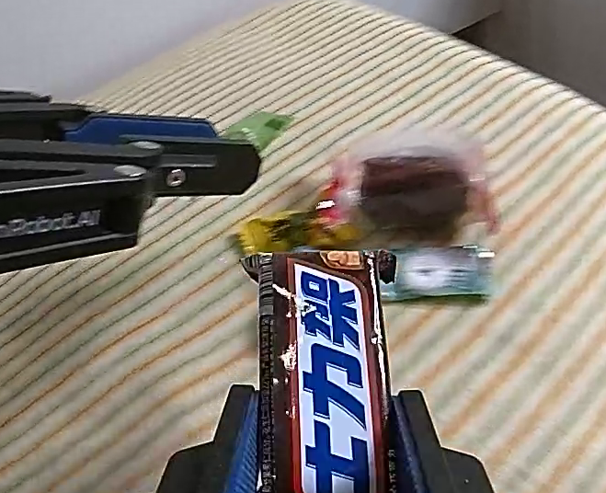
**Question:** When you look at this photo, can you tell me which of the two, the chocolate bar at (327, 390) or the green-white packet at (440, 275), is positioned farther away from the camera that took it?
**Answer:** I think the green-white packet.

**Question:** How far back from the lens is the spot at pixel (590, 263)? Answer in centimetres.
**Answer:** Around 21.0 cm.

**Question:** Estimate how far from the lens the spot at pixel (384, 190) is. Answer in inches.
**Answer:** About 9.3 in from the camera.

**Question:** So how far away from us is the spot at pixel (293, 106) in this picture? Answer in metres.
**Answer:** Around 0.309 m.

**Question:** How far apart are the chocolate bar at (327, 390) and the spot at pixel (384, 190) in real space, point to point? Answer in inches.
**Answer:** The distance is about 5.4 in.

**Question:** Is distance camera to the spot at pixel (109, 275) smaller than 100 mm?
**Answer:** nope

